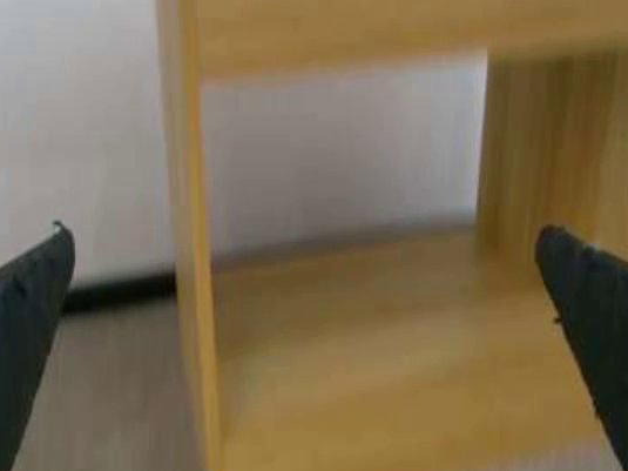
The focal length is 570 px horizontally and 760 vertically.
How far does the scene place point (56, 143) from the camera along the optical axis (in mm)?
906

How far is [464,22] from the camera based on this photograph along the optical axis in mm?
562

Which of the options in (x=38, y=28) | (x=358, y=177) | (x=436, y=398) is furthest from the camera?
(x=358, y=177)

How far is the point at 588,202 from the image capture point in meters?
0.793

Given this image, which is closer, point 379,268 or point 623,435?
point 623,435

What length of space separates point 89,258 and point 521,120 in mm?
738

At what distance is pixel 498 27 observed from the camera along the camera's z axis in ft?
1.886

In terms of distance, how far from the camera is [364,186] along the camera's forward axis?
1112mm

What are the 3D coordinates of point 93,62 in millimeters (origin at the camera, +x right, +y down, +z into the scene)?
(-362, -211, 897)

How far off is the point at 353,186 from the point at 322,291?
28.2 cm

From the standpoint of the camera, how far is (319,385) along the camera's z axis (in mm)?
683

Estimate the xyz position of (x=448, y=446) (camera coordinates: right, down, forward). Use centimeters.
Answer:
(15.8, 19.0, 68.7)

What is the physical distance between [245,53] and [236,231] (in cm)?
56.4

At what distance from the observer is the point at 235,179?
102.5 cm

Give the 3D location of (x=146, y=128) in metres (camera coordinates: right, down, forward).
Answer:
(-0.290, -0.137, 0.949)

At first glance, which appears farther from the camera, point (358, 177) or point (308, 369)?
point (358, 177)

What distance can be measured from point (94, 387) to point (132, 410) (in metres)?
0.082

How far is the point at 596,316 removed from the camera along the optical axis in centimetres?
10.9

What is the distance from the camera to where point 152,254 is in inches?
39.51

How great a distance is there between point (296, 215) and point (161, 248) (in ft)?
0.842

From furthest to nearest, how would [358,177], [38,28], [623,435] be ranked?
[358,177], [38,28], [623,435]

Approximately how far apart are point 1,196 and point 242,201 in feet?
1.350

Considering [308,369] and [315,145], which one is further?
[315,145]
